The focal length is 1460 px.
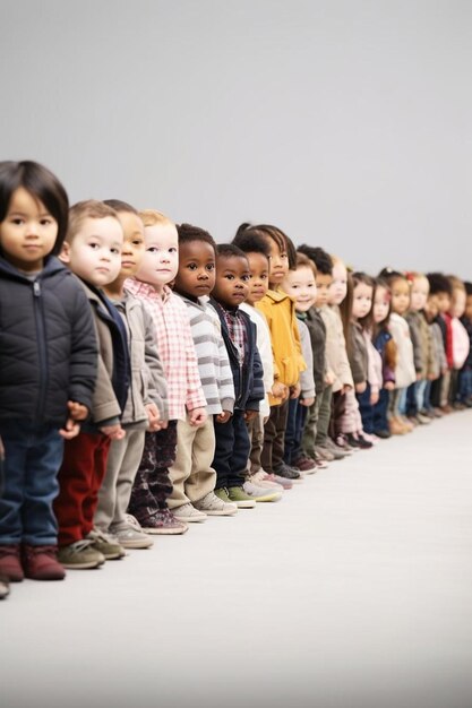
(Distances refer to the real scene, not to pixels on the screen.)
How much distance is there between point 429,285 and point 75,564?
7.82m

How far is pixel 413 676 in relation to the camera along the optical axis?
3.48 metres

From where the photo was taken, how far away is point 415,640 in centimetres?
380

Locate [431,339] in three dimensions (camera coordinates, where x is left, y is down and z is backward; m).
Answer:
(-1.56, -0.11, -11.68)

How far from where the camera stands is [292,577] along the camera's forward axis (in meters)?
4.69

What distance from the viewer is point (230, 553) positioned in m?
5.14

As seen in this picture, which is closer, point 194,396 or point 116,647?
point 116,647

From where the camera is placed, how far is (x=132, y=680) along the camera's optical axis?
3371 mm

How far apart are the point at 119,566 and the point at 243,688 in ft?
5.16

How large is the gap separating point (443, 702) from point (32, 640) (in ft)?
3.58

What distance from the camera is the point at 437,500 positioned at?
6.70m

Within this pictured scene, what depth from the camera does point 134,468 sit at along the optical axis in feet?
17.3

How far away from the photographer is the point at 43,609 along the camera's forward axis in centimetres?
410

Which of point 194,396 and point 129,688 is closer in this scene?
point 129,688

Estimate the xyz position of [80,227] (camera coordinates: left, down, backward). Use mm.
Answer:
(518, -421, -4879)

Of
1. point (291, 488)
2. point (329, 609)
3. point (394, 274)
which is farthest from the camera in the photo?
point (394, 274)

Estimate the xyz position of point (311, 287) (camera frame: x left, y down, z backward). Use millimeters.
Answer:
(-409, -357, -7883)

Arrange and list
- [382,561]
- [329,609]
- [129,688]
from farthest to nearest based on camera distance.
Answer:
[382,561] > [329,609] > [129,688]

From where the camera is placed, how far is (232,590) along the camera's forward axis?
4.45 meters

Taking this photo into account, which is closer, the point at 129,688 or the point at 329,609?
the point at 129,688

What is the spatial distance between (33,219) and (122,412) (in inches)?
35.2

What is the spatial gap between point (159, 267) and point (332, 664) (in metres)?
2.37

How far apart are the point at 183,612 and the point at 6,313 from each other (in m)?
1.03
